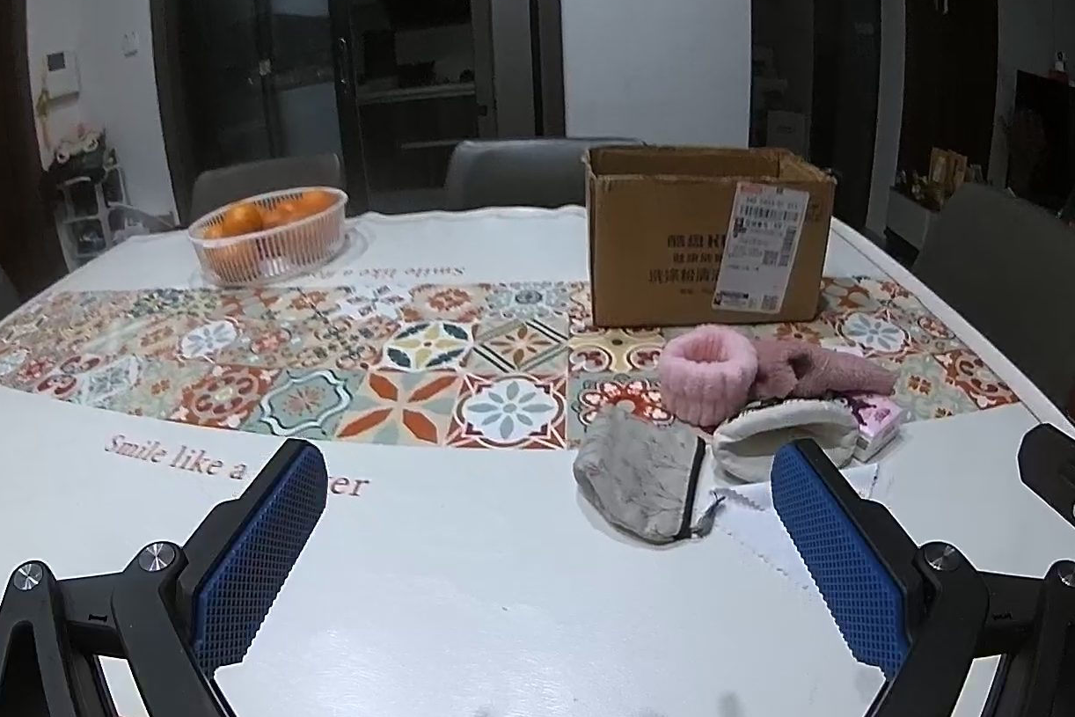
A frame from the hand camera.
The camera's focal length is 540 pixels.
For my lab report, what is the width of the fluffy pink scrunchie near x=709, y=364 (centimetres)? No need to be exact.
7 cm.
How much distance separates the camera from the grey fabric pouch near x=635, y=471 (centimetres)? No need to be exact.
32 cm.
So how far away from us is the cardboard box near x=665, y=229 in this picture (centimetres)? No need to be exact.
47 cm.
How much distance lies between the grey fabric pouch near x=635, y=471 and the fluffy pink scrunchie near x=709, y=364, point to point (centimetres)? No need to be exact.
10 cm.
